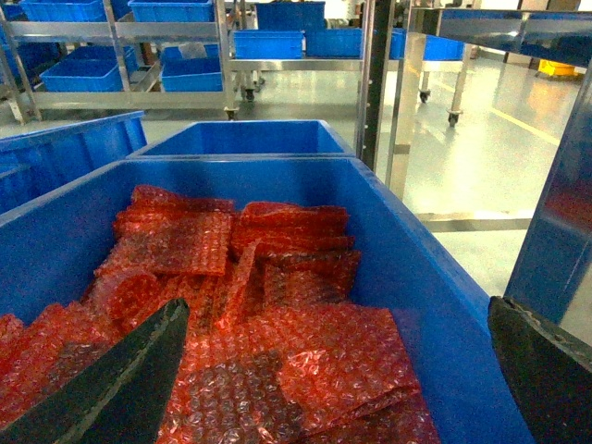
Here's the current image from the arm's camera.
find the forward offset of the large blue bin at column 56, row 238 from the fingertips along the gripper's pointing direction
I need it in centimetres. 22.7 centimetres
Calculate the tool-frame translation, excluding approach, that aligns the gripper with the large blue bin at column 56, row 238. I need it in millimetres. 251 millimetres left; 116 millimetres down
